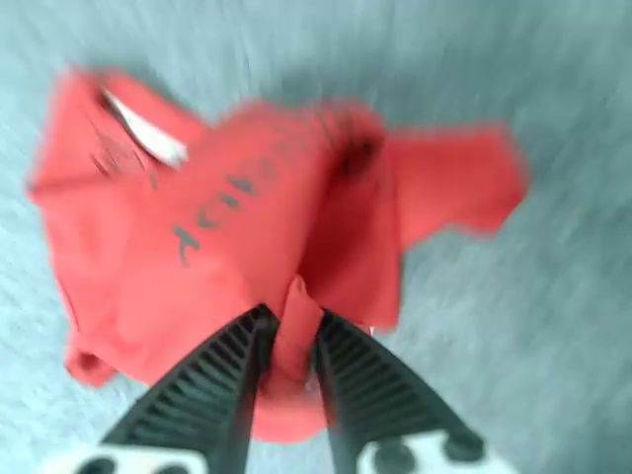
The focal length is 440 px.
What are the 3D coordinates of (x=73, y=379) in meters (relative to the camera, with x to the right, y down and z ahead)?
(-0.147, 0.087, 0.274)

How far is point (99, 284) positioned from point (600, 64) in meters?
0.267

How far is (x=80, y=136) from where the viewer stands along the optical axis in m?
0.230

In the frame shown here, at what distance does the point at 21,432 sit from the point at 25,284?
3.97 inches

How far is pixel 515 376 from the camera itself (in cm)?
22.6

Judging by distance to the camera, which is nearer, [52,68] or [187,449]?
[187,449]

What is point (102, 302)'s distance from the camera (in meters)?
0.245

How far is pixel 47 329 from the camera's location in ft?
0.890

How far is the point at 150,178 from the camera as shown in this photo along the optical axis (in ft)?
0.743

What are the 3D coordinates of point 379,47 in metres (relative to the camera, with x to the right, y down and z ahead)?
(0.031, -0.089, 0.210)

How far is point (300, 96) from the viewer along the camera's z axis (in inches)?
8.68

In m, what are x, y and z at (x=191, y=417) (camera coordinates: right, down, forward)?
(-0.024, 0.035, 0.087)

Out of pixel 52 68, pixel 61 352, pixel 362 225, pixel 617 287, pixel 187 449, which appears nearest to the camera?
pixel 187 449

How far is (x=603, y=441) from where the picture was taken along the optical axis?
222 mm

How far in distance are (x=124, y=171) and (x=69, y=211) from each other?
35mm

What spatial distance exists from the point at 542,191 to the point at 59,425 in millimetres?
310

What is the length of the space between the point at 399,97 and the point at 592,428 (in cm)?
18.9

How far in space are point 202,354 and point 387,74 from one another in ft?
0.531

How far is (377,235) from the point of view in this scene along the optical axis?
194 millimetres

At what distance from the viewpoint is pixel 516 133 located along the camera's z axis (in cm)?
20.7

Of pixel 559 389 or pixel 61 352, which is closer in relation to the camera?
pixel 559 389

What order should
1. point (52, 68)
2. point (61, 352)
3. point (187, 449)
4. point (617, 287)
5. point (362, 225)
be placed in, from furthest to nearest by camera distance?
1. point (61, 352)
2. point (52, 68)
3. point (617, 287)
4. point (362, 225)
5. point (187, 449)
